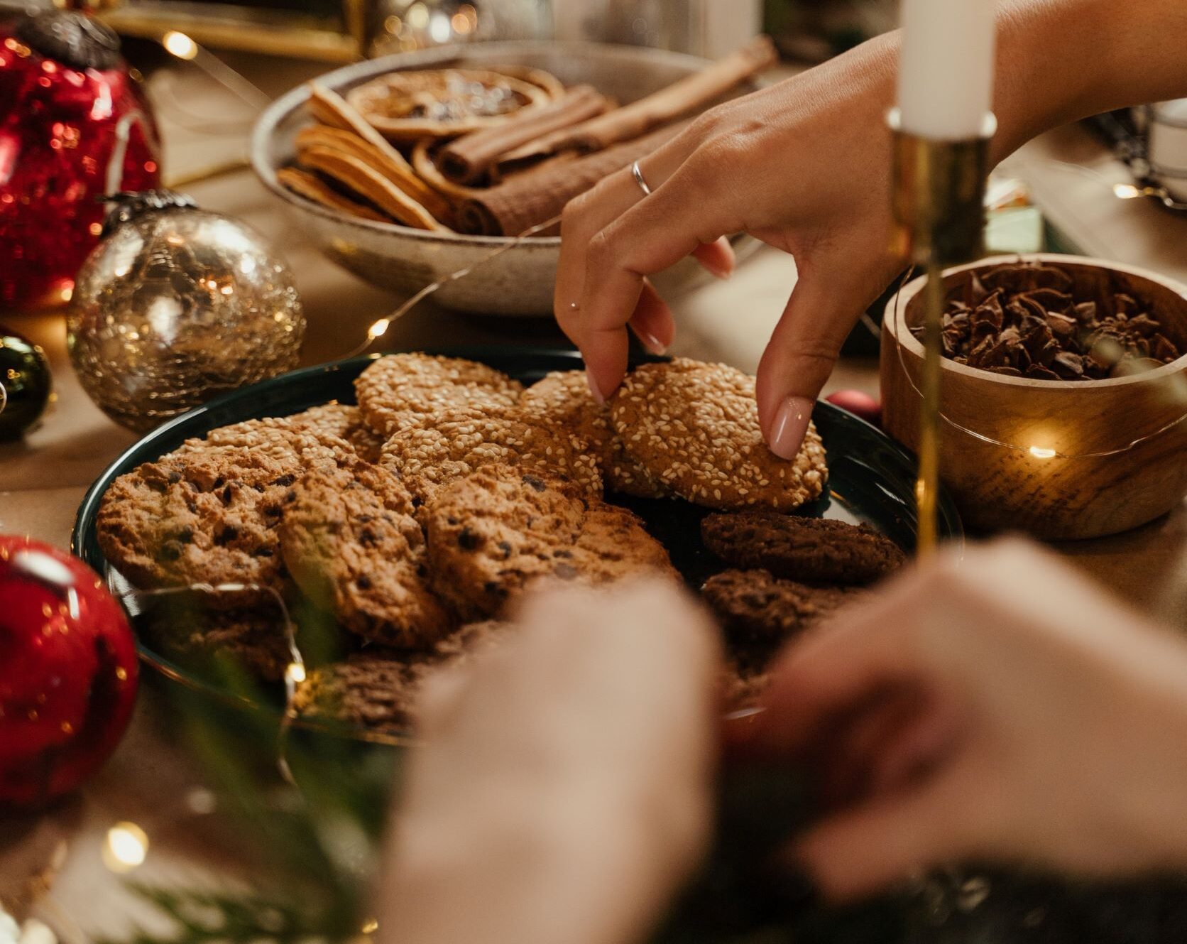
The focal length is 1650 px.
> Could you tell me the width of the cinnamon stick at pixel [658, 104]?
~1.3 cm
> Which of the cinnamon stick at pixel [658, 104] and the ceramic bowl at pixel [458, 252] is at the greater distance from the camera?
the cinnamon stick
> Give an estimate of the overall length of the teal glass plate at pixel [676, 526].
~28.5 cm
